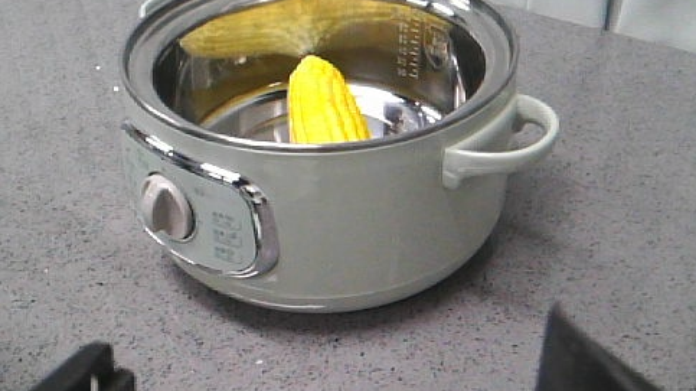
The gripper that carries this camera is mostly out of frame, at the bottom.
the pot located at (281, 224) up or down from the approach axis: Down
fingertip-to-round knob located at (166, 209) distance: 28.9 centimeters
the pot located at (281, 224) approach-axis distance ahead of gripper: 23.9 centimeters
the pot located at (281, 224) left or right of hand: Left
